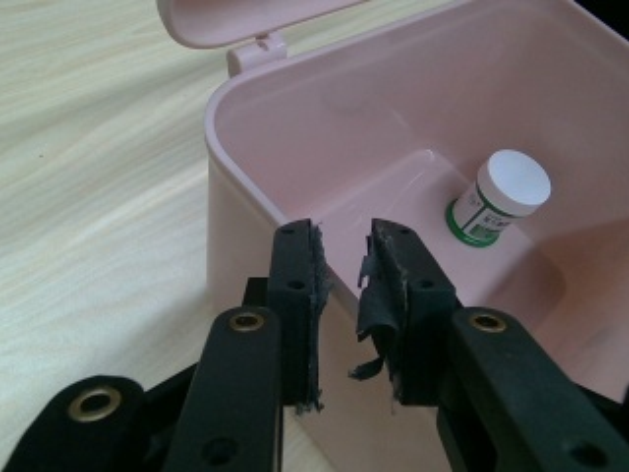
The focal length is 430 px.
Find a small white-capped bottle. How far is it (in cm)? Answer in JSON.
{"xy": [508, 191], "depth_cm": 24.1}
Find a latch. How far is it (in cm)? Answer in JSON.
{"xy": [264, 52], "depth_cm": 13.5}
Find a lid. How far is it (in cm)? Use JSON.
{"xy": [207, 24], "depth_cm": 13.1}
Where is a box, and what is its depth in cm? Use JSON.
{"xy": [356, 126], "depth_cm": 22.3}
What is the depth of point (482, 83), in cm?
26.9
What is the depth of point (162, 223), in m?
0.246
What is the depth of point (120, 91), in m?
0.289
